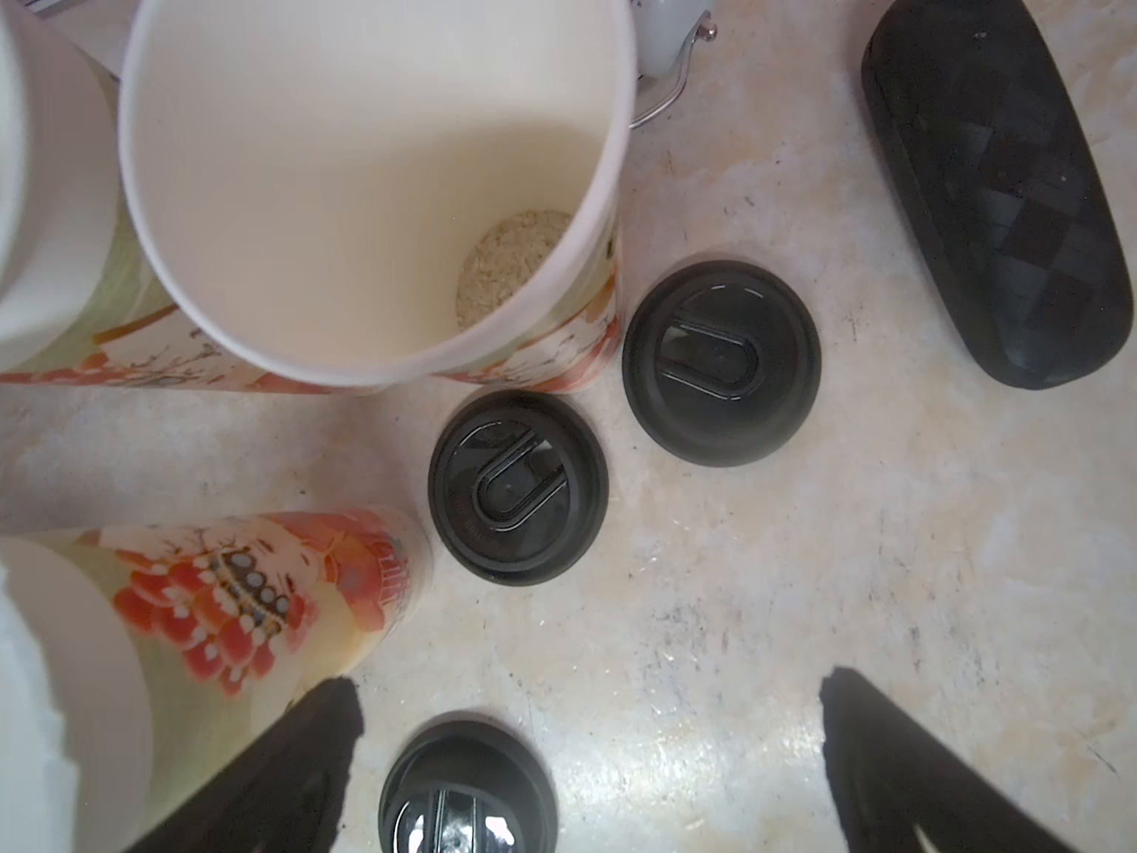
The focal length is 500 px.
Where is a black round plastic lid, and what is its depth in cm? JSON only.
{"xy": [724, 345], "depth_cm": 22.2}
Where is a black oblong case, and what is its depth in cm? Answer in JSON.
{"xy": [965, 94], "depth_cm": 19.3}
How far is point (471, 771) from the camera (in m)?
0.233
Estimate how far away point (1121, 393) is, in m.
0.215
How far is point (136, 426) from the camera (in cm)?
28.3
